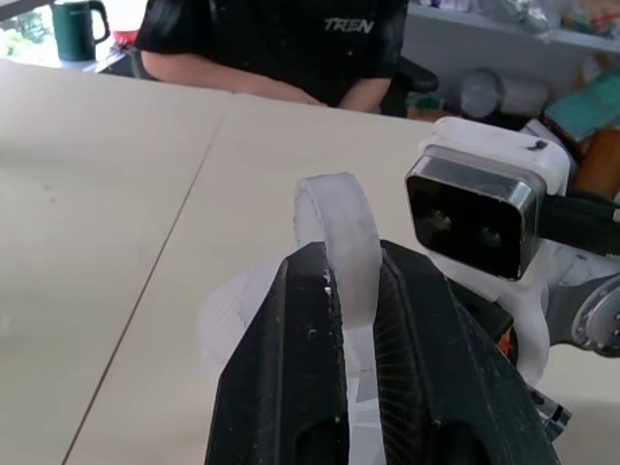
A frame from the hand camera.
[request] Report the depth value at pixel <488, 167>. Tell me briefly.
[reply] The range from the camera to pixel <488, 167> is 168 millimeters.
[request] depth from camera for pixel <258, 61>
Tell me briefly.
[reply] Looking through the camera, pixel <258, 61> is about 914 millimeters away.
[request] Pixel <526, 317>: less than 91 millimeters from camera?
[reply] No.
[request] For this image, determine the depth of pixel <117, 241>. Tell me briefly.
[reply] Pixel <117, 241> lies at roughly 443 millimeters from the camera.
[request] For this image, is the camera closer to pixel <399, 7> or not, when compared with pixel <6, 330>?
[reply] No.
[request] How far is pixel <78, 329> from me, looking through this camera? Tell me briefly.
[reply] Along the camera's viewing axis, pixel <78, 329> is 364 millimeters out.
